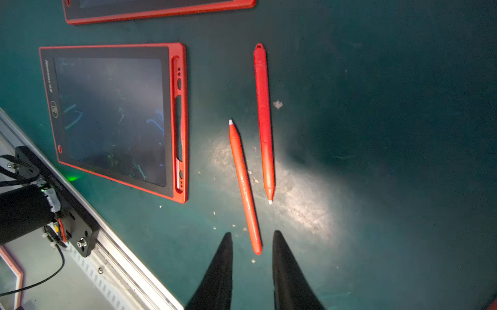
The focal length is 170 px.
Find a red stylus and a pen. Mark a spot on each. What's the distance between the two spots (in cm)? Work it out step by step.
Red stylus: pixel (259, 53), depth ≈ 12.7 cm
Pen: pixel (235, 142), depth ≈ 14.6 cm
Difference in the image plane ≈ 6.3 cm
Depth difference = 14.6 − 12.7 = 1.9 cm
Distance = √(difference in the image plane² + depth difference²) = √(6.3² + 1.9²) = 6.6 cm
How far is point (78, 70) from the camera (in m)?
0.203
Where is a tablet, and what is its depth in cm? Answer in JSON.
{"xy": [116, 88], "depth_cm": 18.6}
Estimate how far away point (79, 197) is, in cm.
25.6
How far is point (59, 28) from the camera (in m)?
0.203
